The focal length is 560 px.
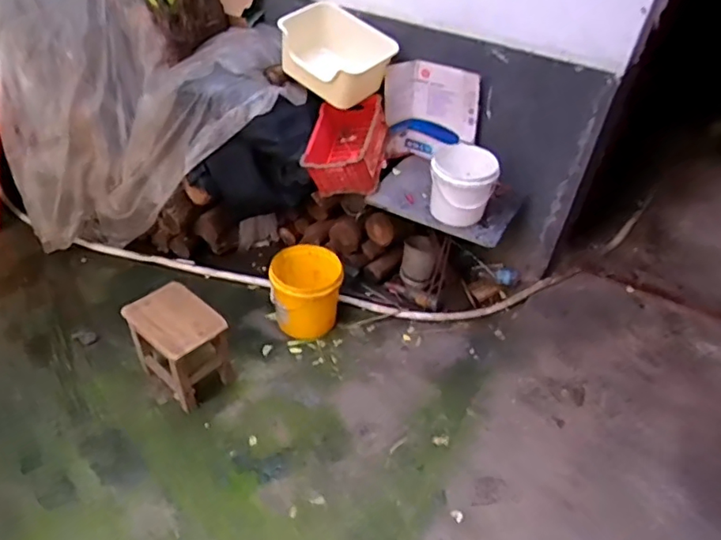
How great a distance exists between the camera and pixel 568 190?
6.067 feet

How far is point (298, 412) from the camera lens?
1.769 meters

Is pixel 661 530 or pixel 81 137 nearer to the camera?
pixel 661 530

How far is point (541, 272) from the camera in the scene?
211.5 centimetres

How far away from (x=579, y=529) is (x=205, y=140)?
1615 mm

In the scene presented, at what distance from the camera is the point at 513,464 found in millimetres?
1599

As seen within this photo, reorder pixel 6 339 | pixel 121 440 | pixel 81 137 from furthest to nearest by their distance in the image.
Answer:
1. pixel 81 137
2. pixel 6 339
3. pixel 121 440

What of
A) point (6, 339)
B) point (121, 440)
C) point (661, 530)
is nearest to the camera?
point (661, 530)

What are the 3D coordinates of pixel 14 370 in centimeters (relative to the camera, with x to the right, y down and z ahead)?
(-110.9, 32.3, 175.4)

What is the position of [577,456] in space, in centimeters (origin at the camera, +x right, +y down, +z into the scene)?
(62.8, 54.1, 162.8)

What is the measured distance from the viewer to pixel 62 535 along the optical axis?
4.634ft

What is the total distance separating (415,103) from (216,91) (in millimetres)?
683

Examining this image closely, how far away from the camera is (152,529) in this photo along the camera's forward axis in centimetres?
145.2

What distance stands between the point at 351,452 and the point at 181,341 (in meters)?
0.608

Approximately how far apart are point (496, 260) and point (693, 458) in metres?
0.883

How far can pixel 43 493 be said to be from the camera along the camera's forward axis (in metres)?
1.510

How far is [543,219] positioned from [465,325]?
46.7cm

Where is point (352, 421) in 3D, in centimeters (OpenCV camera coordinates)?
(-2.6, 47.2, 172.3)

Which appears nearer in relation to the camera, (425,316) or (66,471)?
(66,471)

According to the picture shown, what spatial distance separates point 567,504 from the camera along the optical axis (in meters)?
1.521

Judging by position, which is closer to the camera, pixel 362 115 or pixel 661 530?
pixel 661 530

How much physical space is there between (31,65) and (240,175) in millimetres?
782

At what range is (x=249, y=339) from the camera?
1.927 meters
